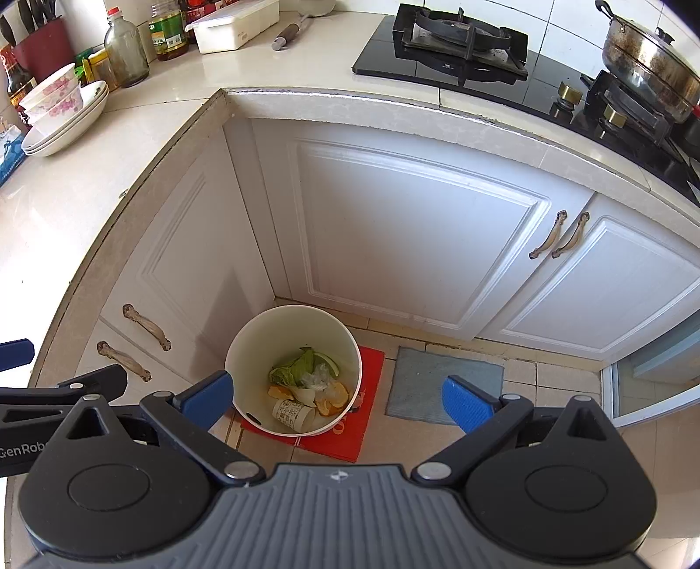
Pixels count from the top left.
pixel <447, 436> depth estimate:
922 mm
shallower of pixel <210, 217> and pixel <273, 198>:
pixel <210, 217>
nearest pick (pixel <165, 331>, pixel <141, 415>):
pixel <141, 415>
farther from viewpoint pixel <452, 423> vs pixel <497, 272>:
pixel <452, 423>
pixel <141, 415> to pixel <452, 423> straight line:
1026 mm
